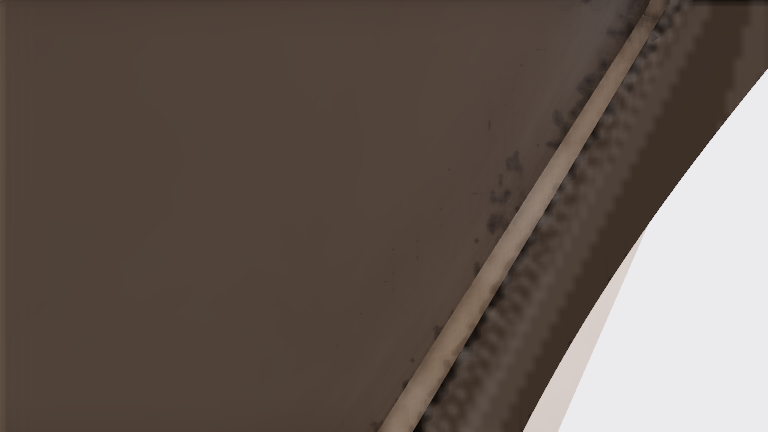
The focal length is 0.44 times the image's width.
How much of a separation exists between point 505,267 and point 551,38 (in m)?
0.731

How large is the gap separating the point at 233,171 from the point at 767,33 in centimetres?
7.6

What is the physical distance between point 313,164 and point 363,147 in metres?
0.023

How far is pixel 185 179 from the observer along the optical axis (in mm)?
65

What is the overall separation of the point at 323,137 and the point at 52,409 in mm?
78

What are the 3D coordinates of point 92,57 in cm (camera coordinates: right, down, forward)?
(-3.7, -2.0, 4.5)

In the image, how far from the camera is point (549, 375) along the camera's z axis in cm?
1.7

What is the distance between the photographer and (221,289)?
9.0 cm

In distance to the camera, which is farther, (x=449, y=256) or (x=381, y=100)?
(x=449, y=256)

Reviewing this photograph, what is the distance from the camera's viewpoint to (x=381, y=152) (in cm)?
12.5

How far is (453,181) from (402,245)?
0.190ft

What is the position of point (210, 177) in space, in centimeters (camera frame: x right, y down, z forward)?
(-3.4, -0.8, 7.0)

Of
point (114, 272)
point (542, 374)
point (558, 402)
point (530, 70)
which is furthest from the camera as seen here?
point (558, 402)

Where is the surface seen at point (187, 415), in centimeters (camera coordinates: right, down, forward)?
(-5.9, 6.0, 10.6)

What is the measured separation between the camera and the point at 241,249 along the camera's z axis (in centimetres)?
8.8

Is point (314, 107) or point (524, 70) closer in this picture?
point (314, 107)

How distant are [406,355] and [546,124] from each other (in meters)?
0.387

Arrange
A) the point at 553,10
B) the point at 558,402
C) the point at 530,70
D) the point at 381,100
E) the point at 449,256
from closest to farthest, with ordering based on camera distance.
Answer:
the point at 381,100
the point at 553,10
the point at 530,70
the point at 449,256
the point at 558,402

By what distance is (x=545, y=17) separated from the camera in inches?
8.54

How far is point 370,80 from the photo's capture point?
9.8 centimetres

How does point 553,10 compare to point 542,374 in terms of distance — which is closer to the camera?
point 542,374

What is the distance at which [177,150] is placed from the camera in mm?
61

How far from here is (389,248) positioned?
0.618ft
